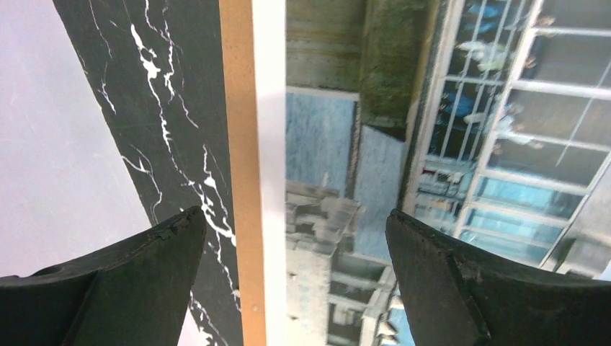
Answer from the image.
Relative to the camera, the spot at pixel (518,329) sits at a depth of 60 millimetres.
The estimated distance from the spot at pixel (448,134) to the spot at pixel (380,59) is 41 millimetres.
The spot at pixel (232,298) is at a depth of 238 millimetres.
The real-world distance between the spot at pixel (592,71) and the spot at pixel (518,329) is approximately 94 millimetres.
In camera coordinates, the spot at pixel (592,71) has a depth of 102 millimetres.
